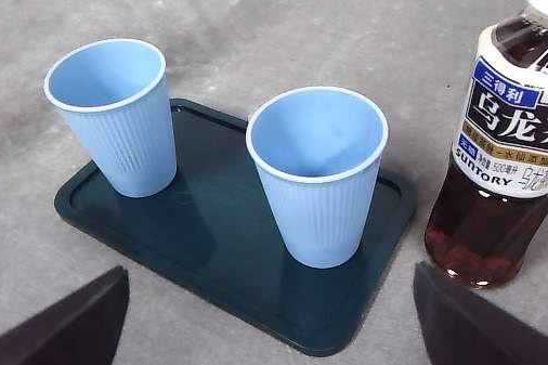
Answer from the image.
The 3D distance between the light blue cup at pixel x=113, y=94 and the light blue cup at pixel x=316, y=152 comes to 16.8 centimeters.
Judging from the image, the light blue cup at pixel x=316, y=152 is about 11.1 centimeters long.
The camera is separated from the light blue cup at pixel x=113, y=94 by 38.3 centimeters.
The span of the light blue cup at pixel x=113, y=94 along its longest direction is 11.6 centimeters.
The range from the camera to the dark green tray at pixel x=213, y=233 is 36.7 centimeters.
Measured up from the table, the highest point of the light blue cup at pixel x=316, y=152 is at 11.0 centimeters.
